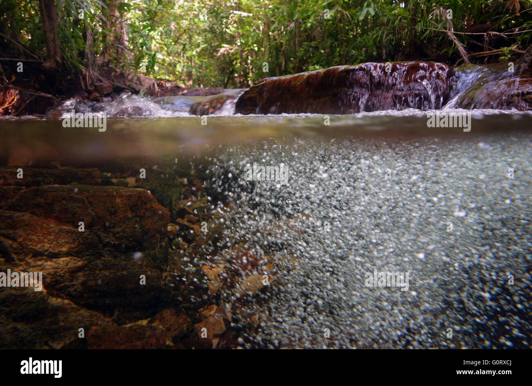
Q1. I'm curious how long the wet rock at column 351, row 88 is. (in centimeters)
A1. Estimated 120.0 centimeters.

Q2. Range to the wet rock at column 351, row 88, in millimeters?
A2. Somewhere near 2045 millimeters.

